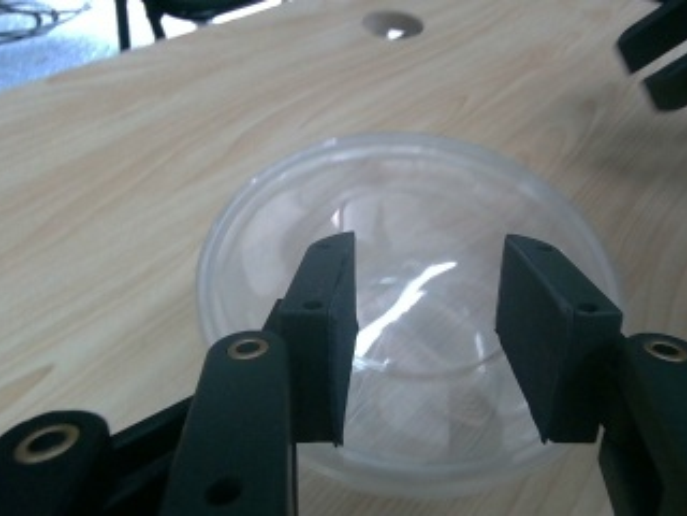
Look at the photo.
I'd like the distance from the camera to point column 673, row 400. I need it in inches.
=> 2.2 in
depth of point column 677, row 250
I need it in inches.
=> 8.8 in
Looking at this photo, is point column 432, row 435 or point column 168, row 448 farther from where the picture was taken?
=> point column 432, row 435
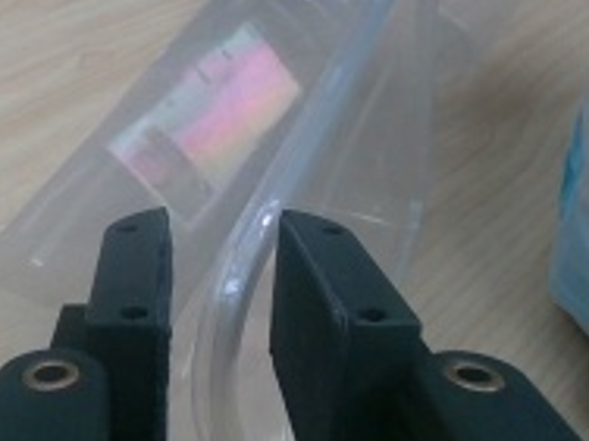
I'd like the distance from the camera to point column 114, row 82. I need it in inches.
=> 12.1 in
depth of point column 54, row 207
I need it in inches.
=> 9.7 in
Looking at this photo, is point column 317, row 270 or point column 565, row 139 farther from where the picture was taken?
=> point column 565, row 139
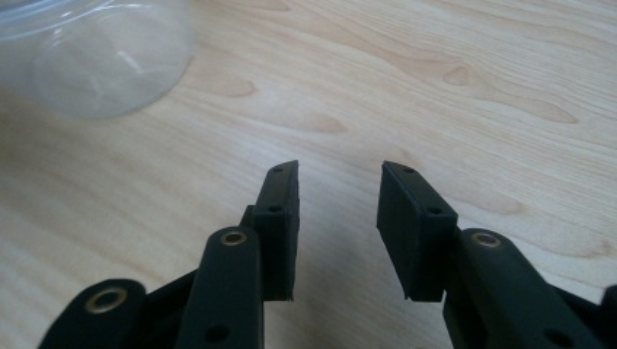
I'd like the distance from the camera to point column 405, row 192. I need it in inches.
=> 3.3 in
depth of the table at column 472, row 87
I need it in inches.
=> 6.3 in
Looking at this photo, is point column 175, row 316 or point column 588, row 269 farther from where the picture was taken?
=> point column 588, row 269
